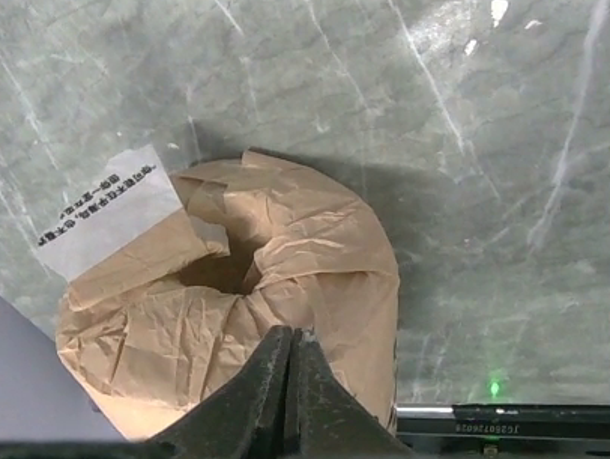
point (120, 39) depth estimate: 200 mm
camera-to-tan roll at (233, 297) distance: 161 mm
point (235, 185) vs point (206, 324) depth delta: 39 mm
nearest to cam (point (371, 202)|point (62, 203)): point (371, 202)
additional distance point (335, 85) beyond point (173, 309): 31 mm
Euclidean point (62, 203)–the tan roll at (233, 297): 149 mm
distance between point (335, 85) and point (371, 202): 50 mm
